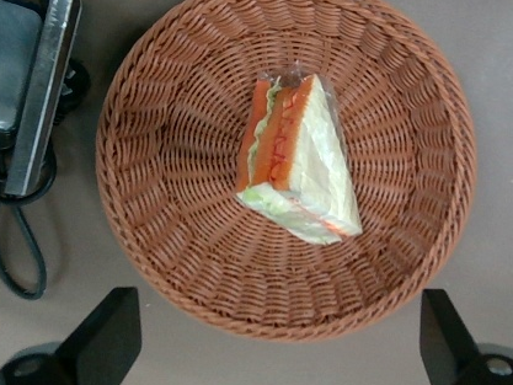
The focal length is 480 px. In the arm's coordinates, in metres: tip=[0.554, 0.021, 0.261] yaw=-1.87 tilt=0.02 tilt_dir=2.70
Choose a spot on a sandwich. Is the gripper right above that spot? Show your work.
Sandwich: pixel (290, 165)
Going straight down, the gripper lands at: (298, 190)
Offset right in the image: about -0.004 m
Offset up in the image: about 0.014 m
Image right, in the arm's axes = (cos(yaw), sin(yaw)) = (cos(-1.87), sin(-1.87)) = (-0.295, -0.956)
Image up, in the arm's axes = (-sin(yaw), cos(yaw)) = (0.956, -0.295)
Move = offset right * image right + offset up * image up = -0.004 * (-0.295, -0.956) + 0.014 * (0.956, -0.295) = (0.015, 0.000) m
Target = tip + move = (0.554, 0.021) + (0.015, 0.000) = (0.569, 0.021) m
Distance to move = sqrt(0.015^2 + 0.000^2) = 0.015 m
Lined up (within 0.02 m)? 0.015 < 0.02, so yes
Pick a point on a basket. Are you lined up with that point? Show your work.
Basket: pixel (415, 86)
Going straight down, the gripper lands at: (298, 190)
Offset right in the image: about 0.088 m
Offset up in the image: about 0.054 m
Image right, in the arm's axes = (cos(yaw), sin(yaw)) = (cos(-1.87), sin(-1.87)) = (-0.295, -0.956)
Image up, in the arm's axes = (-sin(yaw), cos(yaw)) = (0.956, -0.295)
Move = offset right * image right + offset up * image up = 0.088 * (-0.295, -0.956) + 0.054 * (0.956, -0.295) = (0.026, -0.100) m
Target = tip + move = (0.554, 0.021) + (0.026, -0.100) = (0.580, -0.079) m
Distance to move = sqrt(0.026^2 + (-0.100)^2) = 0.103 m
Lined up (within 0.02 m)? 0.103 >= 0.02, so no
